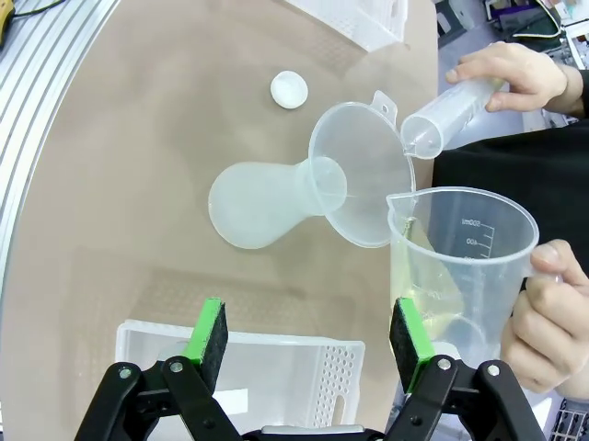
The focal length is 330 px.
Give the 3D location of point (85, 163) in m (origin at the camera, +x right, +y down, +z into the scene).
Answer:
(-0.230, -0.068, 0.309)

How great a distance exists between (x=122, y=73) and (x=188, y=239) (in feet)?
0.706

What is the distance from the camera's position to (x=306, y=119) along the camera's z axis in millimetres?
454

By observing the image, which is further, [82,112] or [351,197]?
[82,112]

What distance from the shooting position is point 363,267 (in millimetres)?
488

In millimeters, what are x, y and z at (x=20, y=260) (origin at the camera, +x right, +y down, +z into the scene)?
(-290, 36, 266)

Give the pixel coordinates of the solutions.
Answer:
[428, 303]

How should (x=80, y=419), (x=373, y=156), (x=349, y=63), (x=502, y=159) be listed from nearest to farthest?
(x=373, y=156)
(x=80, y=419)
(x=502, y=159)
(x=349, y=63)

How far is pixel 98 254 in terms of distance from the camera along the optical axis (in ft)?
1.026

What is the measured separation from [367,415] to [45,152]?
0.585 meters

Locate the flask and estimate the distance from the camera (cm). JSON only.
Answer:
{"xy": [253, 207], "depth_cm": 39.0}

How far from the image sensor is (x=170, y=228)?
35.6cm

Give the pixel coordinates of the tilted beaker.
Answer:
(469, 239)

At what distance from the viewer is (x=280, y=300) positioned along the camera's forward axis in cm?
41.8

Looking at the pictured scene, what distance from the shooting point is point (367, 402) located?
0.481 meters

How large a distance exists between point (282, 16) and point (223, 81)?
0.163 m

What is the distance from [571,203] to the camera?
356 mm

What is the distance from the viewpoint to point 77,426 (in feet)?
0.900

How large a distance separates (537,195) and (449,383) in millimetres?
450

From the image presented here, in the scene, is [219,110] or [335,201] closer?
[335,201]

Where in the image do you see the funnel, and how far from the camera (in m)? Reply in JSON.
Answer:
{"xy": [359, 184], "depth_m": 0.269}
